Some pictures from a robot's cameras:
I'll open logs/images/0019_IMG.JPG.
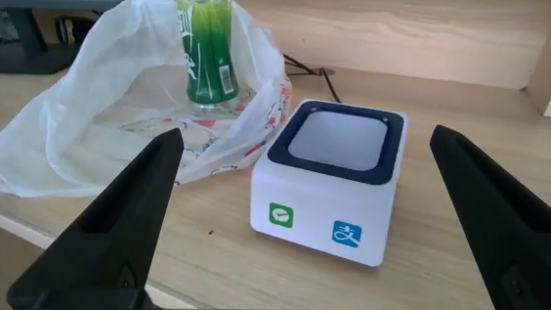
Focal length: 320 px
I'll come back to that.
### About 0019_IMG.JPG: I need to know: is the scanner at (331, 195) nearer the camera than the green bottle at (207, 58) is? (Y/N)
Y

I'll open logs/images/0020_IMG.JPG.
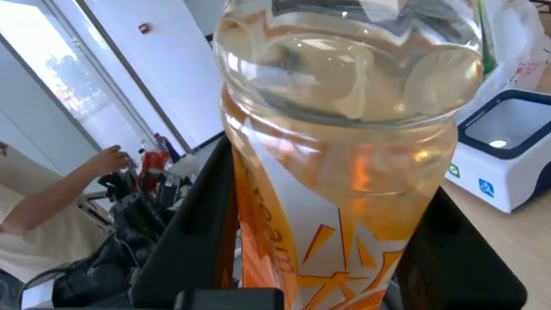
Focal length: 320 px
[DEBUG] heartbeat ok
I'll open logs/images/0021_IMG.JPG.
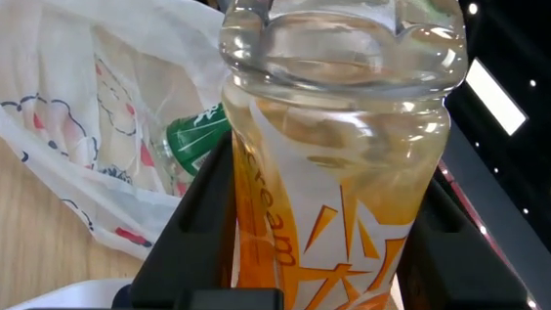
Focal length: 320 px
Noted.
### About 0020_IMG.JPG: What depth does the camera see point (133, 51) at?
roughly 372 centimeters

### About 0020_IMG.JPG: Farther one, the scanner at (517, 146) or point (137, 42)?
point (137, 42)

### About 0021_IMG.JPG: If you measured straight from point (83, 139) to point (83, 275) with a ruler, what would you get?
roughly 10 centimeters

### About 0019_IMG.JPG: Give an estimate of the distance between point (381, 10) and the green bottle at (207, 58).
roughly 32 centimeters

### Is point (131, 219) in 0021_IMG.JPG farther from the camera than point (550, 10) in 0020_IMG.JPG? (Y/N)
N

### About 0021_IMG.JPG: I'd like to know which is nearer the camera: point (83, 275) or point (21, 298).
point (21, 298)

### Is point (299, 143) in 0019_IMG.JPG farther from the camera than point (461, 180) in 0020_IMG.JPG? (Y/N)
N

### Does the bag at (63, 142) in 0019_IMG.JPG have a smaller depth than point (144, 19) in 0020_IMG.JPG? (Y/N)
Y

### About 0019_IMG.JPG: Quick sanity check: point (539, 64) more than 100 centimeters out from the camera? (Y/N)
N

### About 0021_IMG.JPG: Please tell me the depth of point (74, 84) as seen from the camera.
roughly 26 centimeters

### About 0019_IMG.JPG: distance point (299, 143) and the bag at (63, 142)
roughly 23 centimeters

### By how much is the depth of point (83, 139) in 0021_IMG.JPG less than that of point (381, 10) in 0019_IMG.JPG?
29 centimeters

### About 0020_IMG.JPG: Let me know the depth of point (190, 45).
roughly 380 centimeters

